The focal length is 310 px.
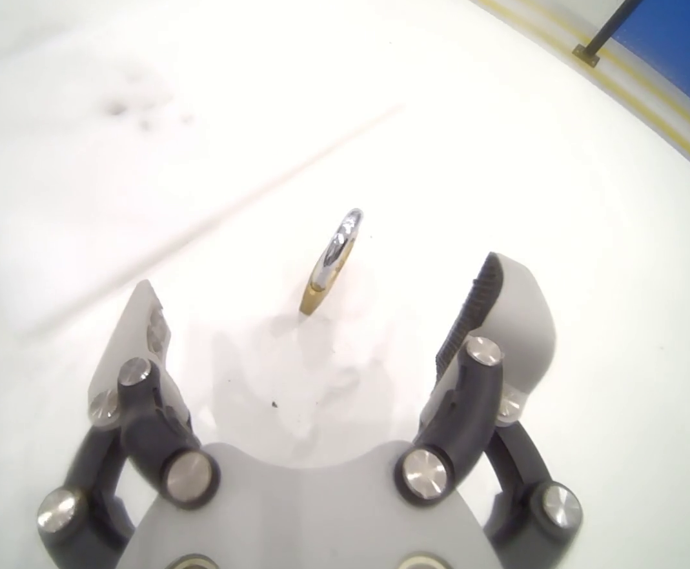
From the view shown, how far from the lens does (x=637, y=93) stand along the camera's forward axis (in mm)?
1399

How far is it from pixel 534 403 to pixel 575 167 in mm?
202

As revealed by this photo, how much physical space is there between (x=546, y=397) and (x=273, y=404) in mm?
160

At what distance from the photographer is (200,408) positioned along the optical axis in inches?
5.87

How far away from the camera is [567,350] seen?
207 mm

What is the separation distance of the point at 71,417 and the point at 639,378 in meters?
0.332

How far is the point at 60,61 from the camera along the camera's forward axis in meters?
0.190

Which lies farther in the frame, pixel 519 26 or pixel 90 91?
pixel 519 26

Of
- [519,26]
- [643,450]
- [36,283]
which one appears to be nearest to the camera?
[36,283]

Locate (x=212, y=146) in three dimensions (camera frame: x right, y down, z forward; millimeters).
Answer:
(-90, -93, 195)

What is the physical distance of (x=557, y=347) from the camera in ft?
0.676

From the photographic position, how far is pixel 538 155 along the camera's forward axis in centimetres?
25.9

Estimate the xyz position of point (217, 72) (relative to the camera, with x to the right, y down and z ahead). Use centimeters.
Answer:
(-9.8, -16.4, 21.7)

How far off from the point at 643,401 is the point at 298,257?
9.51 inches

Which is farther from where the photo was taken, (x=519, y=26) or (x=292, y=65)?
(x=519, y=26)

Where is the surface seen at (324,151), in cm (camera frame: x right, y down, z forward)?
(-1.5, -9.6, 21.4)

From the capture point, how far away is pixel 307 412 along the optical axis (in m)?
0.161

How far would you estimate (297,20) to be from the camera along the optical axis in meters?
0.256

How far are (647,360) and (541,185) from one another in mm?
143

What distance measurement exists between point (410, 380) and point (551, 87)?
1.044ft

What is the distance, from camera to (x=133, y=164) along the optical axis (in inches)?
6.99

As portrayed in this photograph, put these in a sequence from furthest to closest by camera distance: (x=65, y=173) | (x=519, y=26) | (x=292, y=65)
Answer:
(x=519, y=26)
(x=292, y=65)
(x=65, y=173)

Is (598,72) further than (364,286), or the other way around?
(598,72)
